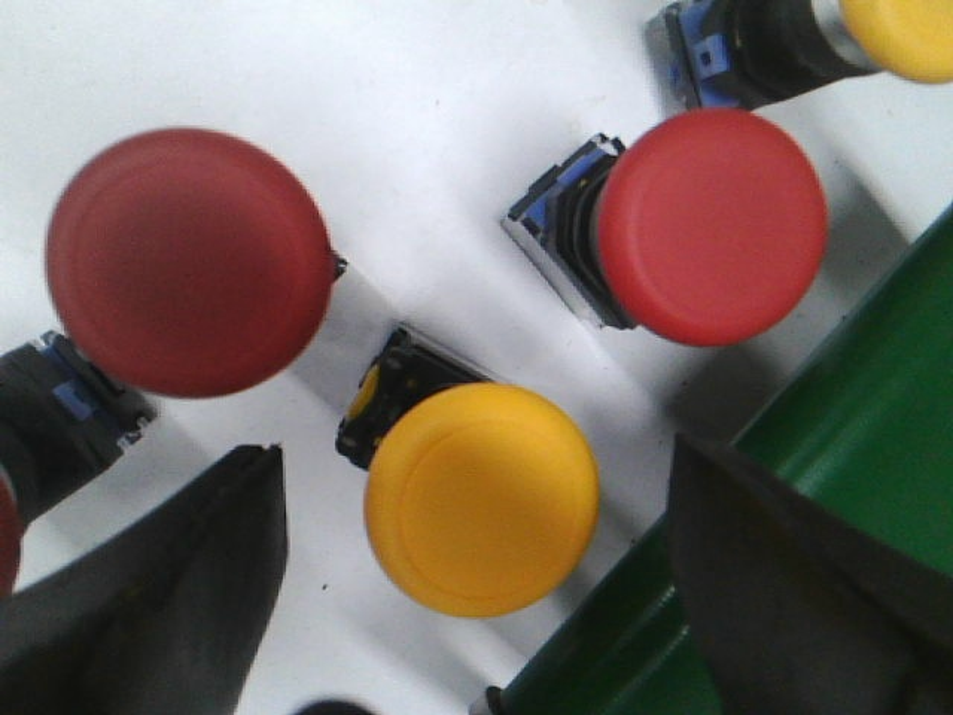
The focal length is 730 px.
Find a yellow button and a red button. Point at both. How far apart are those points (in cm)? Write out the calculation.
Yellow button: pixel (481, 499), depth ≈ 11.4 cm
Red button: pixel (189, 259), depth ≈ 10.1 cm
Gap in the image plane ≈ 5.4 cm
Depth gap = 11.4 - 10.1 = 1.3 cm
Total distance = √(gap in the image plane² + depth gap²) = √(5.4² + 1.3²) = 5.6 cm
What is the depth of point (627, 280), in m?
0.12
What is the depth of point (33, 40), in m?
0.16
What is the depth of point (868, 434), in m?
0.13
